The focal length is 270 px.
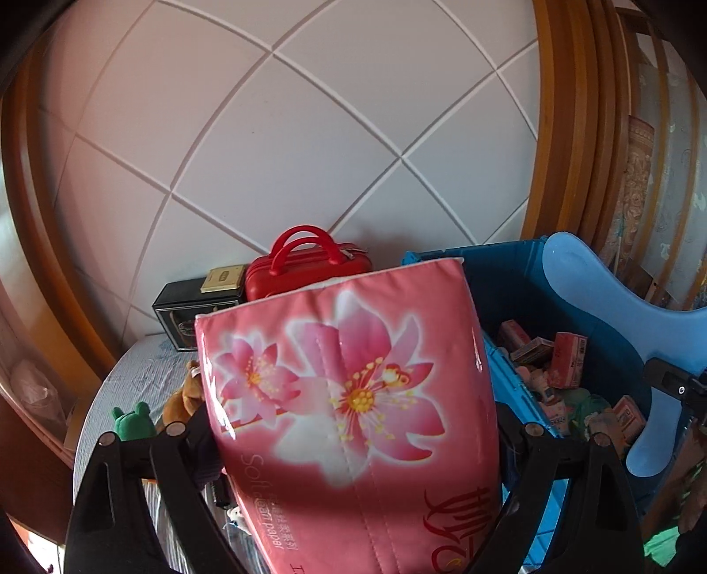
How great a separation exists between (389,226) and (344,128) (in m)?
0.298

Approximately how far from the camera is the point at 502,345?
2.061 ft

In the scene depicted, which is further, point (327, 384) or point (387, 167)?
point (387, 167)

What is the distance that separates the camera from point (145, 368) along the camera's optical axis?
0.636 metres

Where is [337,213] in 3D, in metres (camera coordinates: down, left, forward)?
(-0.221, 0.040, 0.682)

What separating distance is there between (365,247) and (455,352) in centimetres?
70.4

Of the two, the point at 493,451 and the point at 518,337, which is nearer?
the point at 493,451

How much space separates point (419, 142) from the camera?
60.2cm

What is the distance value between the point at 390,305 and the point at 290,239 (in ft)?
2.052

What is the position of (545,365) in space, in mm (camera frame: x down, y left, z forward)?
(149, -430, 485)

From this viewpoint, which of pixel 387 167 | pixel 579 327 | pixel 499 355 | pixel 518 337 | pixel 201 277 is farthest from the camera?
pixel 201 277

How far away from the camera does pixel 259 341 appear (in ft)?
0.260

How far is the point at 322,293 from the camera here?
80mm

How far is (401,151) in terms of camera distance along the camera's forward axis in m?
0.610

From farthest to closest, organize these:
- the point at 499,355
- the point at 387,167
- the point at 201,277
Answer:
the point at 201,277
the point at 387,167
the point at 499,355

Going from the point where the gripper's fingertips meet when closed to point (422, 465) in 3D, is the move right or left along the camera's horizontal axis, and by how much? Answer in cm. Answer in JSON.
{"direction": "right", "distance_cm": 2.0}

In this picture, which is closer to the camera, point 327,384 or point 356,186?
point 327,384

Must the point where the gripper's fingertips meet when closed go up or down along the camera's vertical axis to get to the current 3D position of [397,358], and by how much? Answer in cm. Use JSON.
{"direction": "up", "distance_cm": 1.8}

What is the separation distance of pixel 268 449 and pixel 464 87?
0.817 metres

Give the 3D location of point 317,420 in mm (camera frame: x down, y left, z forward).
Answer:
(35, 10, 72)

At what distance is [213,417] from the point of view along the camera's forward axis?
0.076 metres

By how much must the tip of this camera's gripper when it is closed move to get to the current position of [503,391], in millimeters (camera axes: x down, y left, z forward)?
(70, -170, 129)

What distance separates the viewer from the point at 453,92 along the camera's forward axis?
0.520m

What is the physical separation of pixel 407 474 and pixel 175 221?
0.753 meters

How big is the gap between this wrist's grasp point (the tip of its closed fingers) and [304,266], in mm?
482

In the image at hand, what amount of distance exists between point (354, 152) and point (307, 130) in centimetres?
12.6

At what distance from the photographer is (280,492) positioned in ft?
0.220
